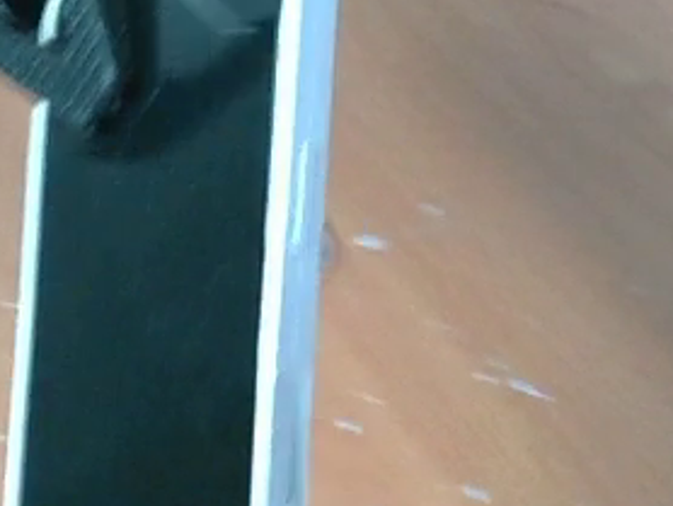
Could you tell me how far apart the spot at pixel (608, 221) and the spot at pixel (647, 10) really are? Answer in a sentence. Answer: In the real scene, the spot at pixel (608, 221) and the spot at pixel (647, 10) are separated by 16.1 cm, point to point.
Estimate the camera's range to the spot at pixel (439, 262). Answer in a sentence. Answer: The spot at pixel (439, 262) is at a depth of 51.4 cm.
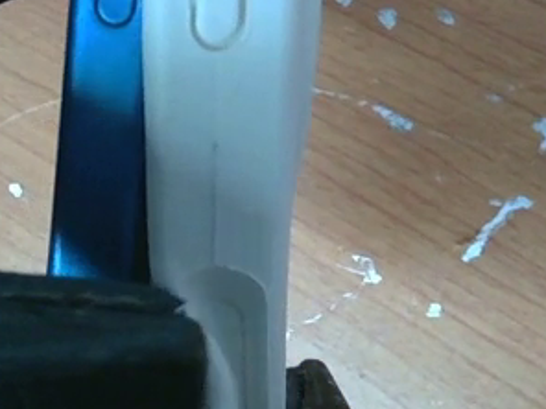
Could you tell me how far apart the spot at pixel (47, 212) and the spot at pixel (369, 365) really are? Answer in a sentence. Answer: In the real scene, the spot at pixel (47, 212) and the spot at pixel (369, 365) are separated by 10.4 cm, point to point.
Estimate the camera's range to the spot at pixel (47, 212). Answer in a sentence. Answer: The spot at pixel (47, 212) is at a depth of 21.6 cm.
